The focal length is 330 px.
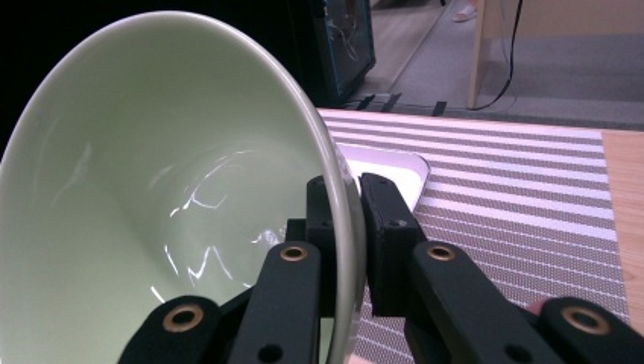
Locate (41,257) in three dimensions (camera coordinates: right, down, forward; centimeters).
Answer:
(-13.3, 3.5, 15.5)

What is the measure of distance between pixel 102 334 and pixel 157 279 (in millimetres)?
34

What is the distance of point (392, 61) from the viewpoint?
2.075m

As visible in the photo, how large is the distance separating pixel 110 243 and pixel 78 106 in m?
0.069

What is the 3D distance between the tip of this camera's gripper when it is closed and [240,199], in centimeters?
6.9

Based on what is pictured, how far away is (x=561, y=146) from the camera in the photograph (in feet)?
1.082

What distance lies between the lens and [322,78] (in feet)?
5.061

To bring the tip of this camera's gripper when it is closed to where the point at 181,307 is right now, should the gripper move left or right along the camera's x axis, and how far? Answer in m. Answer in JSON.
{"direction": "left", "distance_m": 0.035}

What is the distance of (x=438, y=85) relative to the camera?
1736mm

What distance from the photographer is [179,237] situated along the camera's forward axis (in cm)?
17.1

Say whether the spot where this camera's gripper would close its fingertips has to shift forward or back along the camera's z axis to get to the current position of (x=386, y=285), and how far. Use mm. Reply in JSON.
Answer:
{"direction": "back", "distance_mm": 35}

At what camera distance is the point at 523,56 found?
5.742ft

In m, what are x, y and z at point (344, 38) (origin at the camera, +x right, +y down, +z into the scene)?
(0.120, -0.738, 1.678)

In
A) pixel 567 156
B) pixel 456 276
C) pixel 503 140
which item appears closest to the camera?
pixel 456 276

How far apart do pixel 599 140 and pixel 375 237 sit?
1.201 ft

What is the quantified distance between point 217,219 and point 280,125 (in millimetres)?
60

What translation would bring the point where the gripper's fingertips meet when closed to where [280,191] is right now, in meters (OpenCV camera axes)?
(-0.027, -0.004, 0.036)

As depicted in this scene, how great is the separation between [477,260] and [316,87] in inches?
56.27

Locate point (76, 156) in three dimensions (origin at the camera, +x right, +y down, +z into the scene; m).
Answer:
(-0.119, -0.013, 0.160)

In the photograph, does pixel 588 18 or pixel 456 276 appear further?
pixel 588 18

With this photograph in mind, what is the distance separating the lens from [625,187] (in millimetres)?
282

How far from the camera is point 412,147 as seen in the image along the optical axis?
0.377 m

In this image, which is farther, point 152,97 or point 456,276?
point 152,97

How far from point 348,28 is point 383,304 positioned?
1839mm

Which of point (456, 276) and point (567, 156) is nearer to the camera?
point (456, 276)

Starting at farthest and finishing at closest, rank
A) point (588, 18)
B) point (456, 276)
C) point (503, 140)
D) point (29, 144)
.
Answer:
point (588, 18) → point (503, 140) → point (29, 144) → point (456, 276)

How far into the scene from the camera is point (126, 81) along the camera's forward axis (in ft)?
0.469
